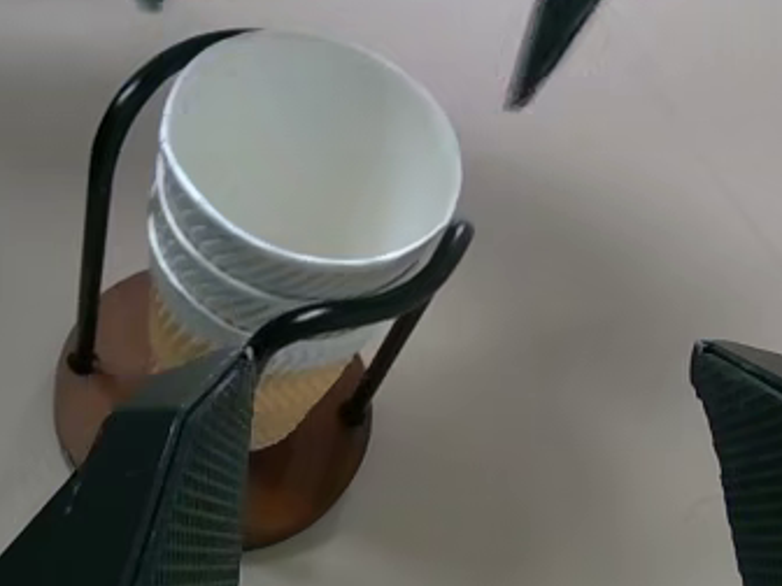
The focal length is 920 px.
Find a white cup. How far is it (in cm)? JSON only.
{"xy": [310, 175], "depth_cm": 23.1}
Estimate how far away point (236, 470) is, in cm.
9.2
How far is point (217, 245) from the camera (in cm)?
20.0
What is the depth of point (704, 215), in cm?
46.5
